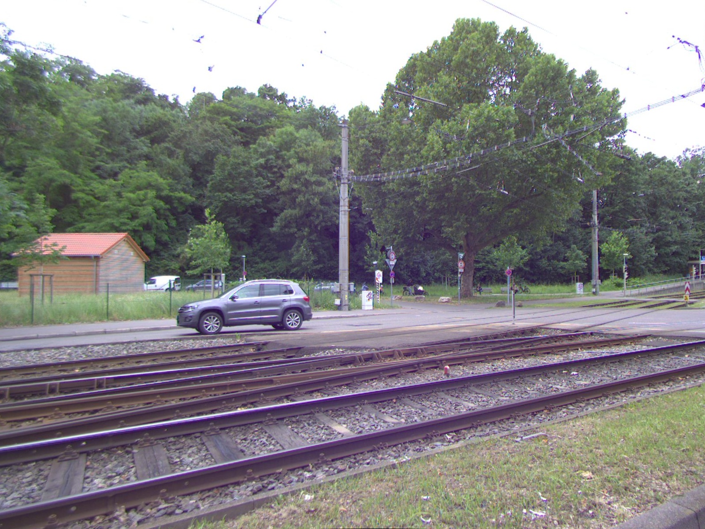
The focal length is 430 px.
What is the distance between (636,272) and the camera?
57.8 metres

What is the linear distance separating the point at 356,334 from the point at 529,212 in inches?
1093

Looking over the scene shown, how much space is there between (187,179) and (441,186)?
37.0 m

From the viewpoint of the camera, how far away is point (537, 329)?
574 inches

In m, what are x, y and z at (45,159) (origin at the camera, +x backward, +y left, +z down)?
(-45.66, 30.88, -10.14)

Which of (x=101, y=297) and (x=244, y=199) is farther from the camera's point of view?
(x=244, y=199)

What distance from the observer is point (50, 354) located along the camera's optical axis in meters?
9.52

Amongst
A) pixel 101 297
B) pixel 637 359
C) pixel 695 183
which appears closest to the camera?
pixel 637 359

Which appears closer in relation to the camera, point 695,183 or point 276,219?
point 276,219

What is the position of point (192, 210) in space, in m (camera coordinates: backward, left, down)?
(-58.88, 21.10, -6.92)

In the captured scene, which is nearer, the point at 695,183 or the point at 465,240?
the point at 465,240

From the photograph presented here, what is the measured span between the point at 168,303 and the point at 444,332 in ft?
48.5

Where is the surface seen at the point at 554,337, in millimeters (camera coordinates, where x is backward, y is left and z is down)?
(-12696, -6069, 2118)

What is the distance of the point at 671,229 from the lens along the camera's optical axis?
192 ft

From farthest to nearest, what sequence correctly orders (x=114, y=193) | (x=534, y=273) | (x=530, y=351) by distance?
(x=534, y=273), (x=114, y=193), (x=530, y=351)

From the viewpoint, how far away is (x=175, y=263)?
50.8 metres

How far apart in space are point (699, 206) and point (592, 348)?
72769mm

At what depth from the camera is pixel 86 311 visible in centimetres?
1969

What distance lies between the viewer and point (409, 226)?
40172mm

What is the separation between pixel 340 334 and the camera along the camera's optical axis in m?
12.0

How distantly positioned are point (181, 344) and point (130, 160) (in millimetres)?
56439

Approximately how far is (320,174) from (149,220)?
65.9 feet

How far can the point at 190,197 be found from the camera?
53.6 metres
